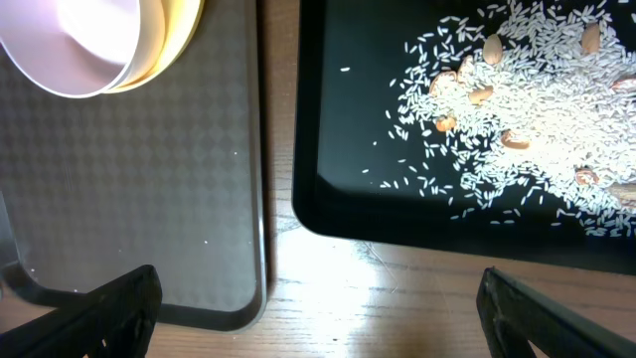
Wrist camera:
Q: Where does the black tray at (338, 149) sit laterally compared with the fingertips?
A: 1.7 centimeters right to line up with the black tray at (338, 149).
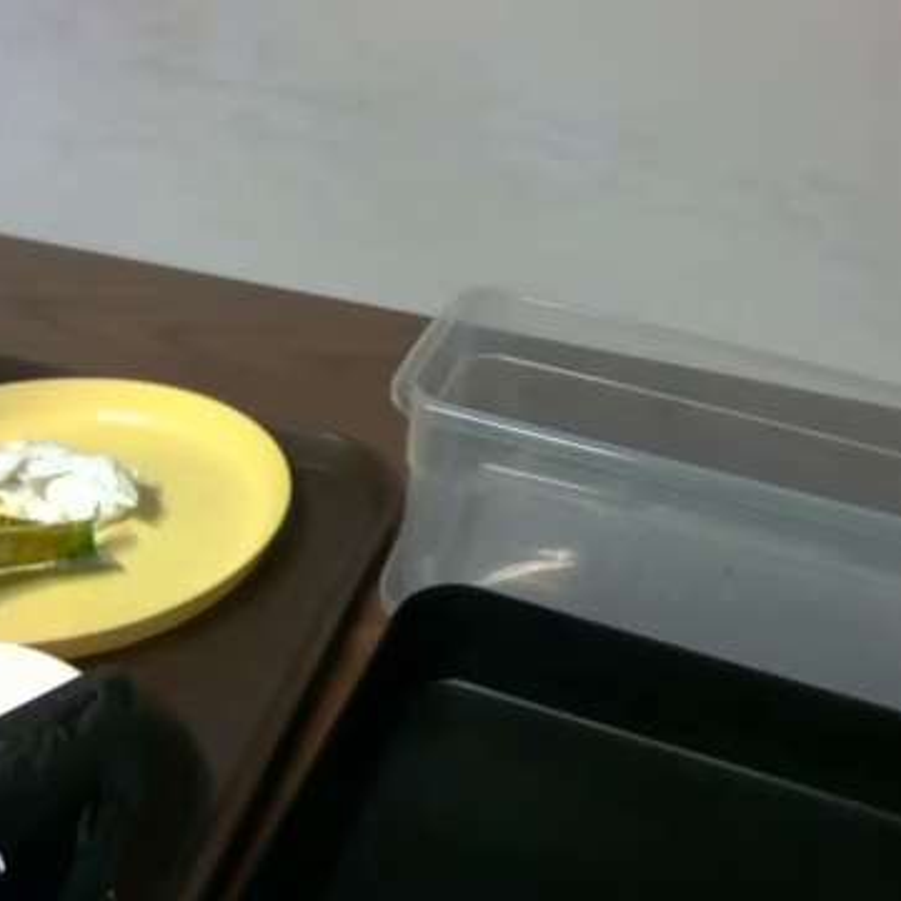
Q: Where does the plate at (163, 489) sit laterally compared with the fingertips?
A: 17.2 centimeters left to line up with the plate at (163, 489).
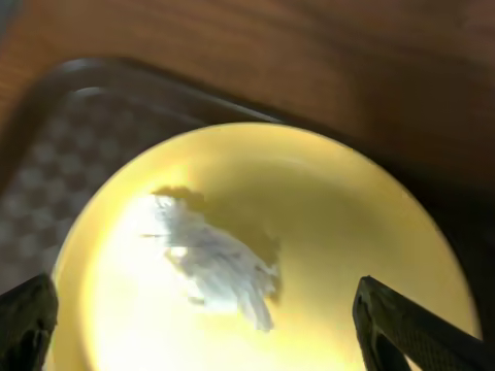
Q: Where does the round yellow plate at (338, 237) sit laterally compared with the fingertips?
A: 6.6 centimeters right to line up with the round yellow plate at (338, 237).
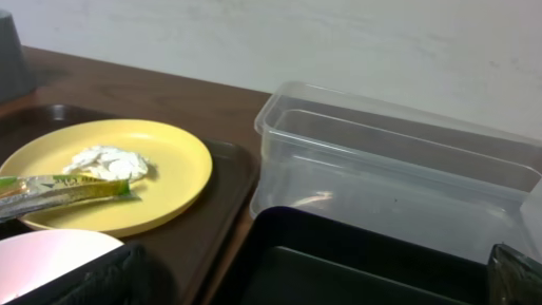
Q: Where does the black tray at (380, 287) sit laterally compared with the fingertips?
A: 5.7 centimeters right to line up with the black tray at (380, 287).
